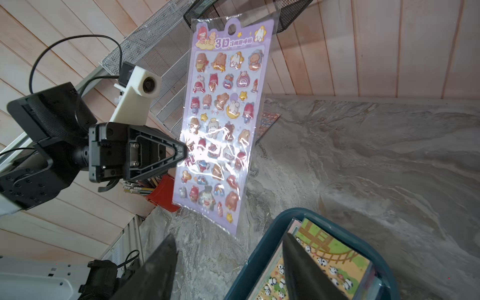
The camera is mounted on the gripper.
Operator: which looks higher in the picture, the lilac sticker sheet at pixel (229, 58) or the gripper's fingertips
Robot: The lilac sticker sheet at pixel (229, 58) is higher in the picture.
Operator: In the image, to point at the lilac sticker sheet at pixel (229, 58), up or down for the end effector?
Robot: Up in the wrist-cam view.
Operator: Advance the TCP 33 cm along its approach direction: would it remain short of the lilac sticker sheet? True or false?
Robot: false
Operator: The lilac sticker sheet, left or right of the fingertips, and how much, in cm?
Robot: Roughly 0.3 cm left.
